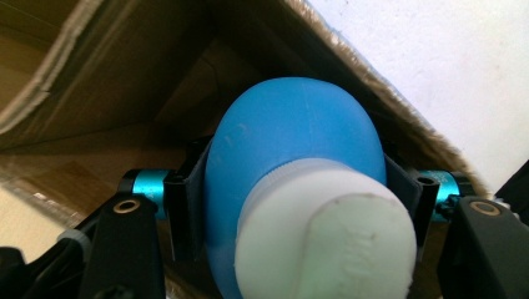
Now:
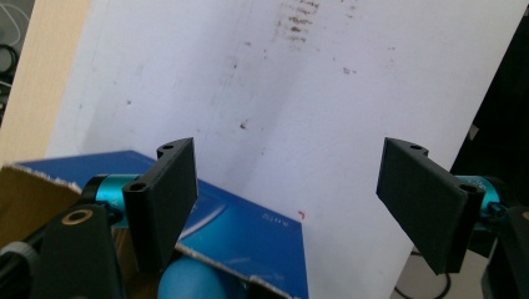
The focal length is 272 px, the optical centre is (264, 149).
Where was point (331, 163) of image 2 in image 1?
[417, 81]
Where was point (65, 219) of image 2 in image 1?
on the gripper
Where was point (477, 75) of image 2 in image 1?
out of view
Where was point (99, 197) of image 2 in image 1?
on the gripper
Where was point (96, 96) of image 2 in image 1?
out of view
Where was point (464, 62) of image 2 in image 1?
out of view
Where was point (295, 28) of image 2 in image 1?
out of view
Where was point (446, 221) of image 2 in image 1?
on the gripper
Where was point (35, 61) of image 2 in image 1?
out of view
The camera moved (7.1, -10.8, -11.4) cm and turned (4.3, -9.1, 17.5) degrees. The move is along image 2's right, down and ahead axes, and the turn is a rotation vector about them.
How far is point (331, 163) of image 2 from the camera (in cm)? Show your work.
In image 1: (417, 81)
Lens distortion: small
Without the rotation = (417, 81) rotated by (-4.3, 9.1, -17.5) degrees = (447, 44)
Shift in y = 44 - 163 = -119 px
Pixels from centre = 44 - 149 = -105 px
Depth = (focal length * move down - pixels from centre * move ahead) / shift = (272 * (-10.8) - (-105) * (-11.4)) / (-119) = (-2937.6 - 1197) / (-119) = -4134.6 / (-119) = 34.7 cm
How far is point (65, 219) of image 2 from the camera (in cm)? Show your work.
In image 1: it moves with the camera, so can't triangulate
Depth by eye ≈ 6.2 cm
